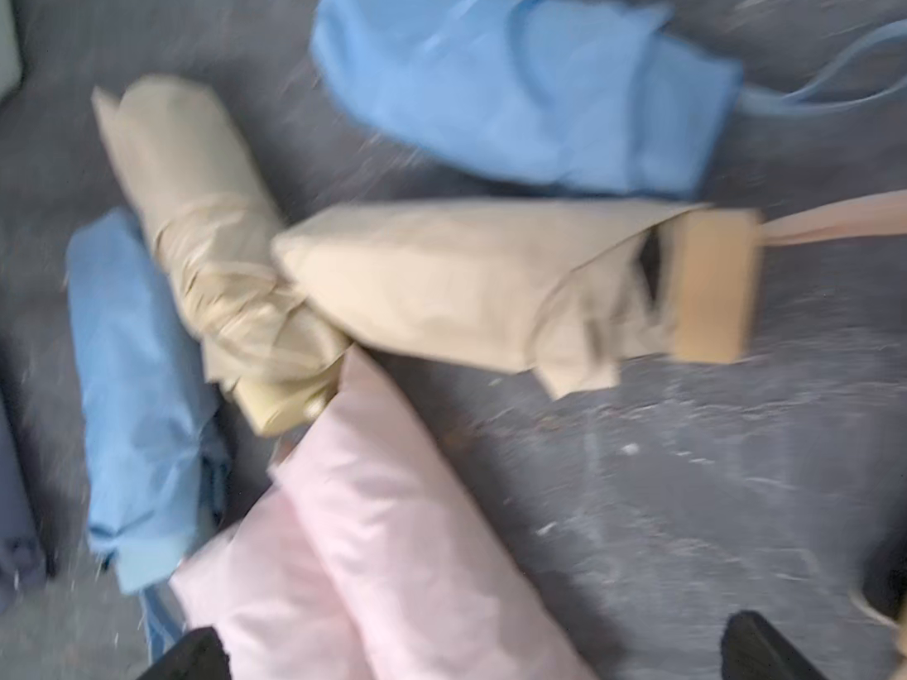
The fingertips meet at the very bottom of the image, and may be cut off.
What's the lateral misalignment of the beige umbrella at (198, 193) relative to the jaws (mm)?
That's 129 millimeters to the left.
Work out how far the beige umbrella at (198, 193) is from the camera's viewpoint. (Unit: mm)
About 265 millimeters from the camera.
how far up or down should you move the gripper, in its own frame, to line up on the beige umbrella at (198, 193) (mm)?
Nudge it 34 millimeters up.
